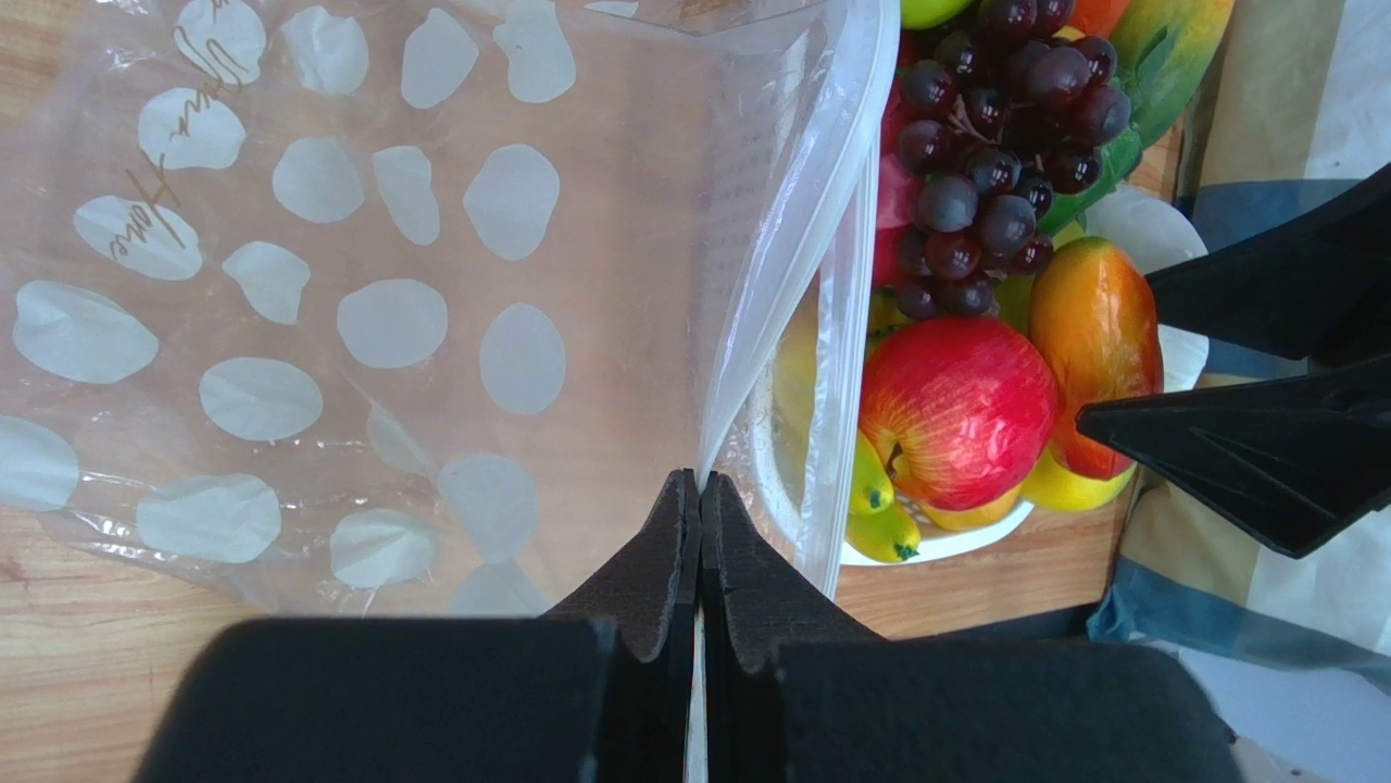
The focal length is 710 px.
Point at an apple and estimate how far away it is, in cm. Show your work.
Position in the image: (959, 398)
Endpoints: (910, 325), (1010, 490)
Span in the image = sqrt((1010 - 910)^2 + (490 - 325)^2) = 193 px
Real span: about 7.7 cm
Distance from the camera = focal length * real span / span in the image = 710 * 7.7 / 193 = 28.3 cm
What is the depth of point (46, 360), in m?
0.227
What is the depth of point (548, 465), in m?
0.318
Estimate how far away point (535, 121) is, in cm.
30.1
